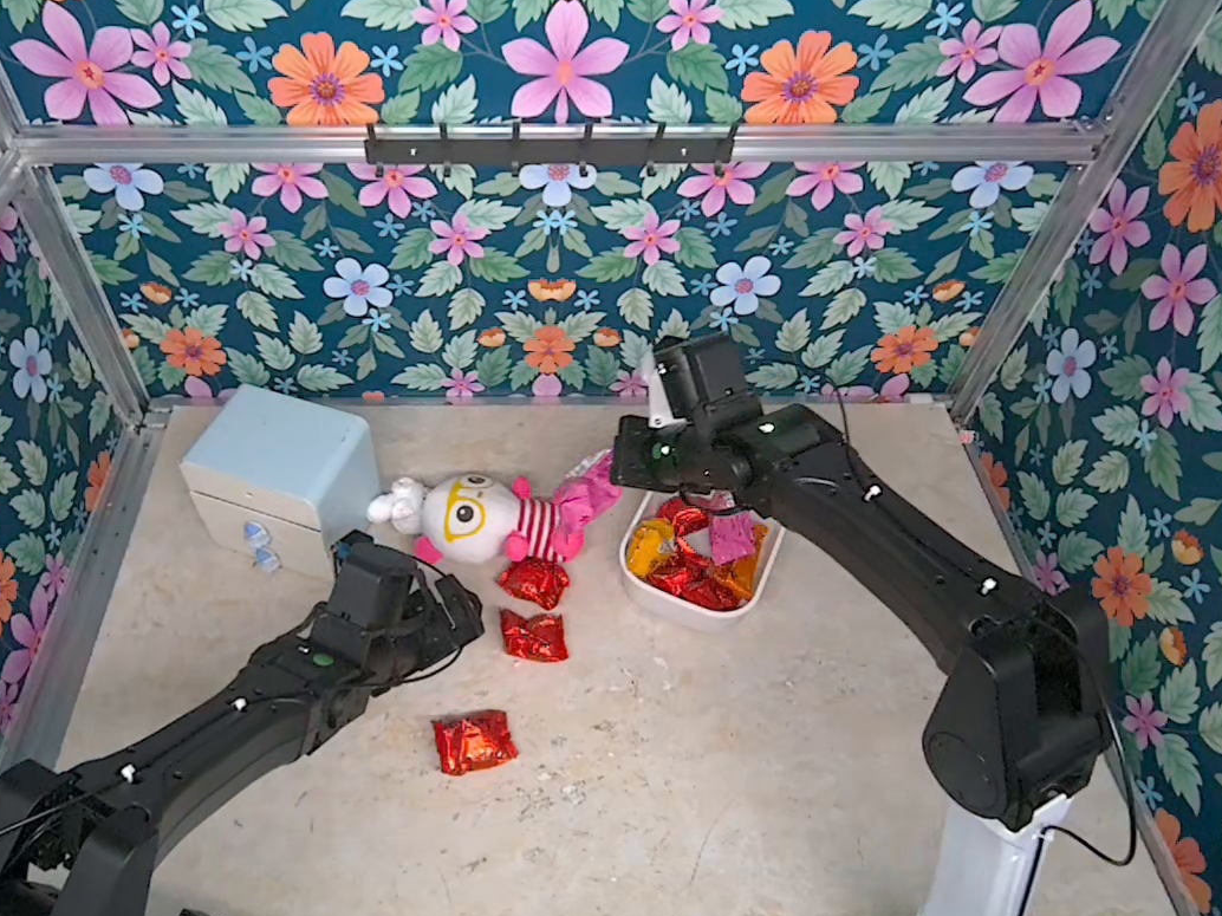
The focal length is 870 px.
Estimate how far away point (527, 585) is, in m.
1.005
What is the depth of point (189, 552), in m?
1.071
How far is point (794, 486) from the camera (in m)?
0.610
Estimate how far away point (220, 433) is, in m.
0.977
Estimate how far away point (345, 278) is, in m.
1.110
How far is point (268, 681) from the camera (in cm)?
61.1
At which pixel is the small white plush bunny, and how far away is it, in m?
(400, 505), 1.056 m
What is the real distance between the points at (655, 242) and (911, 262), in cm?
32.8
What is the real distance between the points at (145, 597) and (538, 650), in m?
0.473
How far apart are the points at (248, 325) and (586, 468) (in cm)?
53.0
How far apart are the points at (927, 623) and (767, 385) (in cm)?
75.9
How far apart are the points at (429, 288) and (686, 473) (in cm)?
51.3
